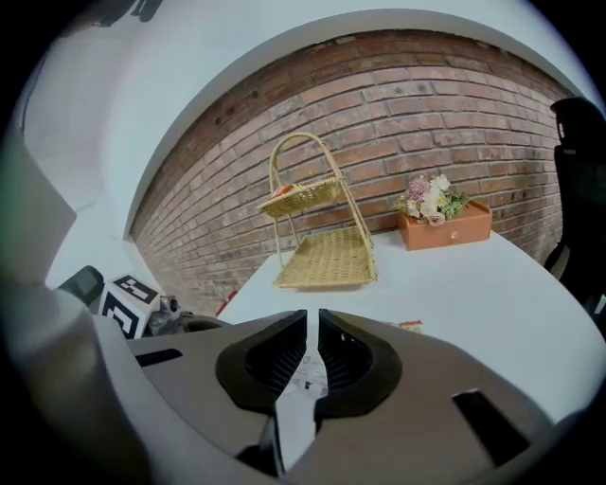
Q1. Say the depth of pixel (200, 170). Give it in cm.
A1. 53.9

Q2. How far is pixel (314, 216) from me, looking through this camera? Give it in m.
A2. 0.512

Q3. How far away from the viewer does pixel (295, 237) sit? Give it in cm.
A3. 44.4

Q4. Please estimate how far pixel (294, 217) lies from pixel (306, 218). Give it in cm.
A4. 4.4

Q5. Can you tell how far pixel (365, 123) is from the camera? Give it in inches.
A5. 13.5

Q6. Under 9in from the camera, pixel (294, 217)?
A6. no

